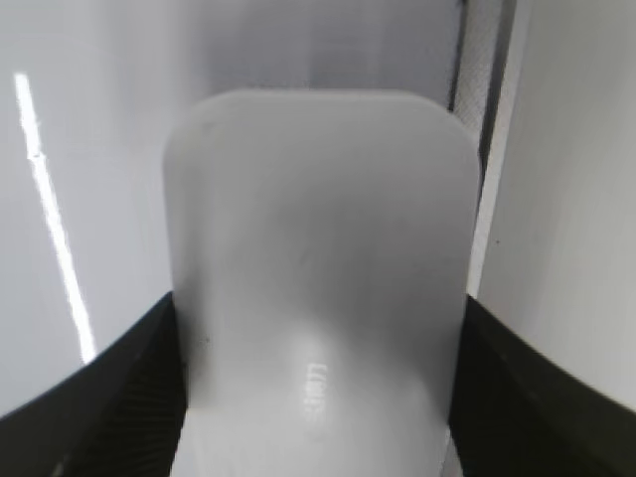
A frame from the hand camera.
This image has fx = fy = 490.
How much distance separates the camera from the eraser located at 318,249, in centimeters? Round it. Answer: 10 cm
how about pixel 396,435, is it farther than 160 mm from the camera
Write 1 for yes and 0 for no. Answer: 0
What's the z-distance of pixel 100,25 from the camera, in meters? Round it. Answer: 0.16 m
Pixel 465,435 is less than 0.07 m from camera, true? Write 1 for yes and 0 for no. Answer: 0
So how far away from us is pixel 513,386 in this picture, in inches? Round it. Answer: 3 in
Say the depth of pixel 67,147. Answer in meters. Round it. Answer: 0.18 m
